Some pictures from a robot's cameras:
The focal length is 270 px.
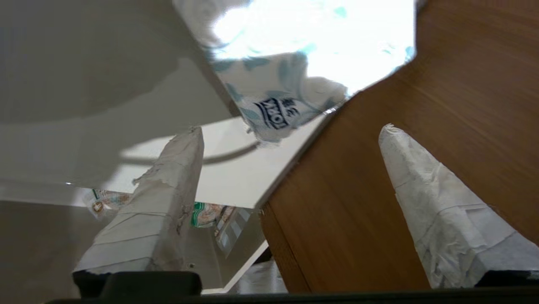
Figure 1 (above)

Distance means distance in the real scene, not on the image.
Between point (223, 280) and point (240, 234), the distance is 9.3 centimetres.
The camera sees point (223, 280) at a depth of 45.4 centimetres.
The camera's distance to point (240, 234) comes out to 43.2 centimetres.
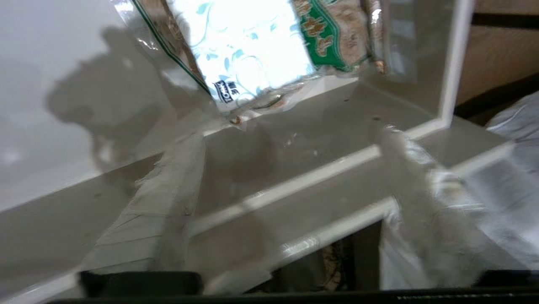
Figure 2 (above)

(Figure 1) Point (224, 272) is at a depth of 45.3 centimetres.
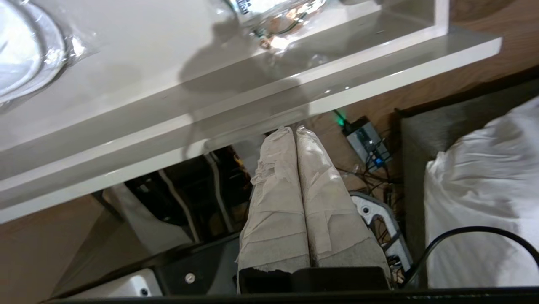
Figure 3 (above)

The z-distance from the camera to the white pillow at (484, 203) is 57.3 centimetres.
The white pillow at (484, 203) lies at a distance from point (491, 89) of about 52.9 centimetres.
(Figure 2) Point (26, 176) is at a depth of 31.7 centimetres.
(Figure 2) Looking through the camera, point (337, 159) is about 27.7 centimetres away.
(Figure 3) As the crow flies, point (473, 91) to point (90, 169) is 109.1 centimetres.
